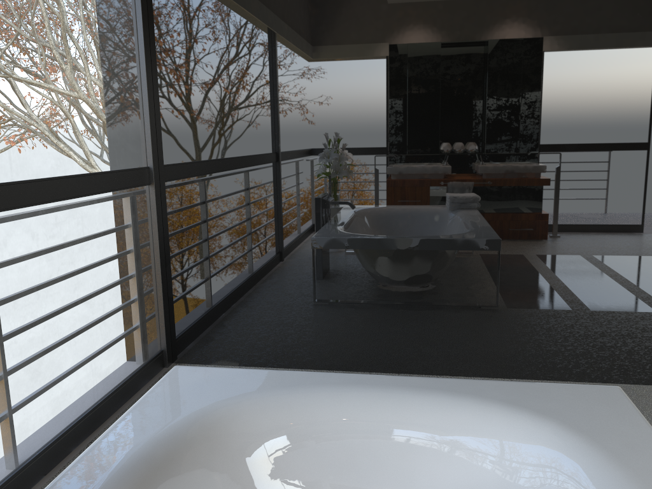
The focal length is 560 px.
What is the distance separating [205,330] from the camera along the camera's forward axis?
305 centimetres

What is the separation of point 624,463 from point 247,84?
2.25m

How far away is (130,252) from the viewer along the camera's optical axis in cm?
626

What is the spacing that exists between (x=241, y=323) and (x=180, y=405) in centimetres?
149

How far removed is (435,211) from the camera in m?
2.74

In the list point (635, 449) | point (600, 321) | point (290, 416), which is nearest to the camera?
point (635, 449)

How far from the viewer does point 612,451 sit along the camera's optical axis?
126cm

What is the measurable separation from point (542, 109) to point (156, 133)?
6.18 ft

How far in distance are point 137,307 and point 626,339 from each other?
16.3ft

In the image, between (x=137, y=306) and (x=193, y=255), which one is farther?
(x=137, y=306)

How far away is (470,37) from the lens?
2578 millimetres

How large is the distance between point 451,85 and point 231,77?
41.9 inches

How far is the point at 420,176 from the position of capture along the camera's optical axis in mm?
2723

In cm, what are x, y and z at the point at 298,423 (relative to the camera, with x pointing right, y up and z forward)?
(-8, -50, 153)

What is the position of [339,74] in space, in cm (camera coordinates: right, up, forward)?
(6, 79, 270)

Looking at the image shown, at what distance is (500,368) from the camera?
2.83 metres

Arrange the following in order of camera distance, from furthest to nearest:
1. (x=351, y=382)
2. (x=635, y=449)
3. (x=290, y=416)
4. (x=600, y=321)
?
(x=600, y=321) > (x=351, y=382) > (x=290, y=416) > (x=635, y=449)

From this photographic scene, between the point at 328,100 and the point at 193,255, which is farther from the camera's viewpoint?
the point at 193,255

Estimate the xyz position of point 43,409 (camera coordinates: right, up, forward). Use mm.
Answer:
(-1643, -991, 3286)

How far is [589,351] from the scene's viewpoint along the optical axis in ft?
9.00

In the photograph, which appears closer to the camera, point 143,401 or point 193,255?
point 143,401

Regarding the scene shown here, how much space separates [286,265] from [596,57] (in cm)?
174

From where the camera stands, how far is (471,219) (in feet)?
8.93
